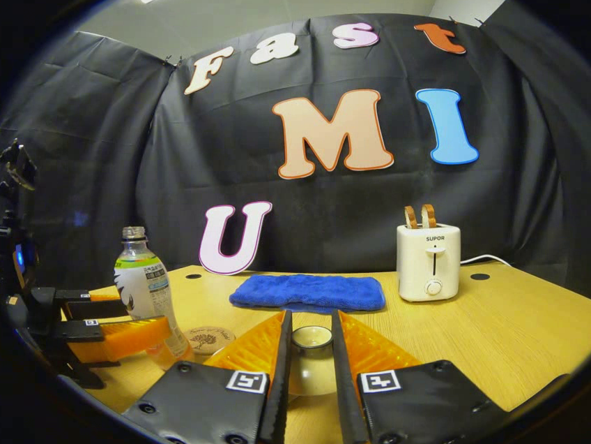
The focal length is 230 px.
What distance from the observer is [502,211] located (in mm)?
489

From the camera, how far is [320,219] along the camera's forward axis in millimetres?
760

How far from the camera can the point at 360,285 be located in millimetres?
466

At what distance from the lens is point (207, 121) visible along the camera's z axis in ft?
3.046

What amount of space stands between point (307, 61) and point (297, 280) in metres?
0.963

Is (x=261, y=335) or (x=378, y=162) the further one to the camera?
(x=378, y=162)

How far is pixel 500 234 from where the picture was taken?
1.628ft

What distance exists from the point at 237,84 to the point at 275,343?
114.5 centimetres

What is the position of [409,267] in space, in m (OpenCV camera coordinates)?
(0.229, 0.106, 0.403)

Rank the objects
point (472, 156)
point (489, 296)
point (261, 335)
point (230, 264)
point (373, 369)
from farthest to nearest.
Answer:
point (230, 264)
point (472, 156)
point (489, 296)
point (261, 335)
point (373, 369)

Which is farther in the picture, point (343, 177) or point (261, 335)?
point (343, 177)

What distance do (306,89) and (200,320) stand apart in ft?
3.010

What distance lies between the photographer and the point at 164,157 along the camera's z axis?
1.026 m

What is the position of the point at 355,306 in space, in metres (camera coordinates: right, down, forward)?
(0.113, 0.189, 0.396)

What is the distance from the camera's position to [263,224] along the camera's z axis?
84.2cm

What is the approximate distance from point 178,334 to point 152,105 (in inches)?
58.66

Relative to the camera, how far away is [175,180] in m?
0.999

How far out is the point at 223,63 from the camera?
0.906m

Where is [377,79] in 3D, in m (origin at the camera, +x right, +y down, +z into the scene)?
(0.291, -0.603, 0.633)

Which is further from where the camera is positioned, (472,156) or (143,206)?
(143,206)

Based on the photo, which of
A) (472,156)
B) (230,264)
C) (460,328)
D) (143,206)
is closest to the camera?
(460,328)

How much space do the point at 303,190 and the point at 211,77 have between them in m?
0.941

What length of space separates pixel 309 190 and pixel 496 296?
671mm
